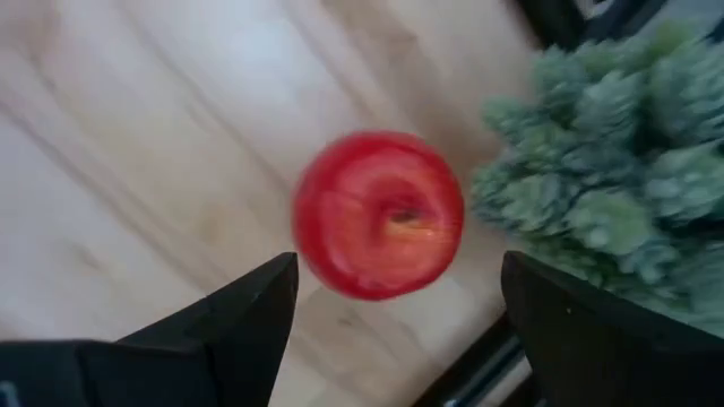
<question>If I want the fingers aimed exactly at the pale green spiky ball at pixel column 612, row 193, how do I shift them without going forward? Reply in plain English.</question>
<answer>7.2 centimetres right and 1.6 centimetres up to line up with the pale green spiky ball at pixel column 612, row 193.</answer>
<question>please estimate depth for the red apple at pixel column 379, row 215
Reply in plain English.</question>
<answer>Estimated at 15.3 centimetres.</answer>
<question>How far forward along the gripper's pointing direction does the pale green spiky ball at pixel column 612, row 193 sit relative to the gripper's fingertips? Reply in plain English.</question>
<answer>2.0 centimetres forward.</answer>
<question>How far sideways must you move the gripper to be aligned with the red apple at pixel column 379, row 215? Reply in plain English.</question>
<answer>Approximately 0.5 centimetres left.</answer>
